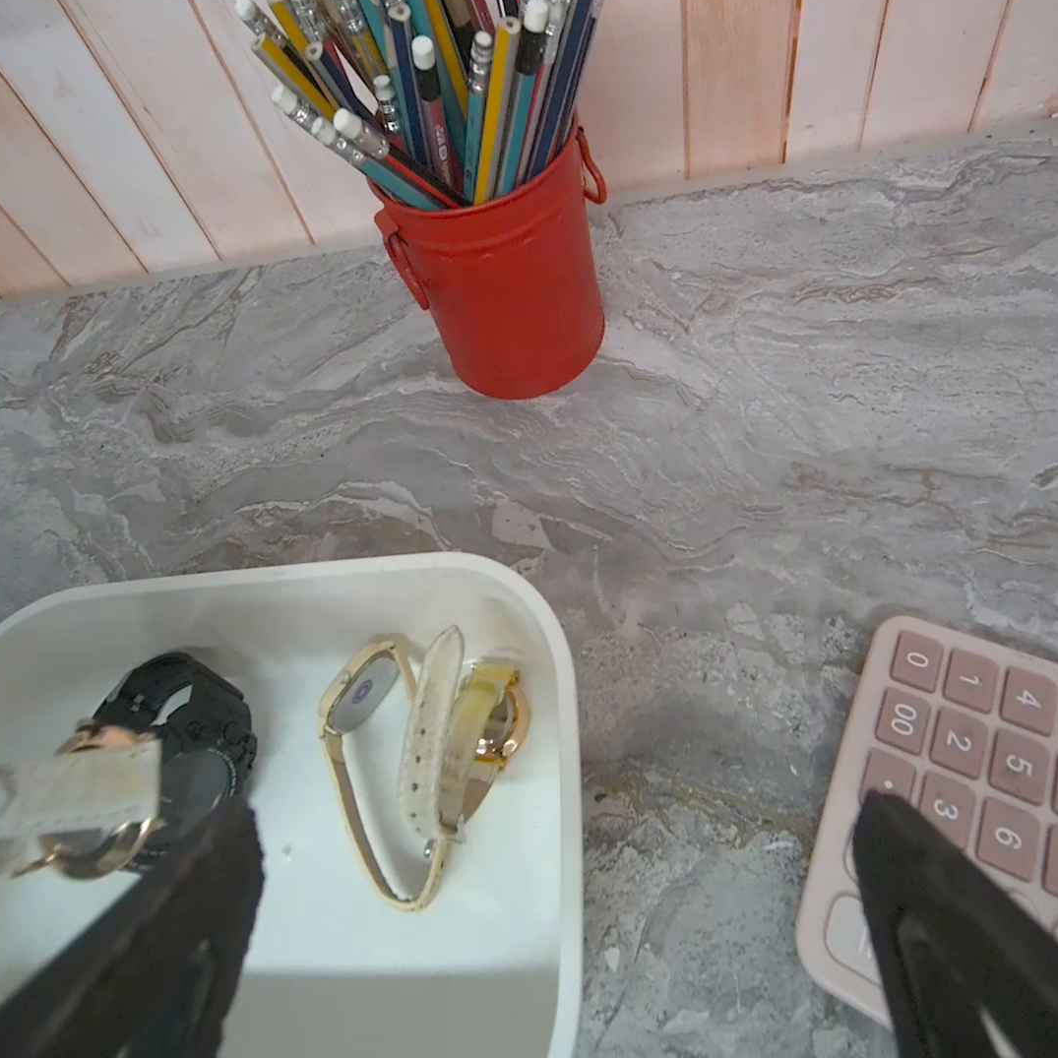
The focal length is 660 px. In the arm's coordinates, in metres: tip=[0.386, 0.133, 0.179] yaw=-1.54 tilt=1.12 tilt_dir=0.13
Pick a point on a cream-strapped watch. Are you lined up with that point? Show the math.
Cream-strapped watch: at (457, 735)
Going straight down, the gripper lands at: (665, 927)
Gap right in the picture: about -0.060 m
Gap up in the picture: about 0.046 m
Picture right, in the arm's axes = (cos(yaw), sin(yaw)) = (cos(-1.54), sin(-1.54)) = (0.031, -1.000)
Picture up, in the arm's axes = (-sin(yaw), cos(yaw)) = (1.000, 0.031)
Move = gap right * picture right + gap up * picture up = -0.060 * (0.031, -1.000) + 0.046 * (1.000, 0.031) = (0.044, 0.061) m
Target = tip + move = (0.386, 0.133) + (0.044, 0.061) = (0.430, 0.194) m
Length of the move = sqrt(0.044^2 + 0.061^2) = 0.075 m
Lined up (within 0.02 m)? 0.075 >= 0.02, so no
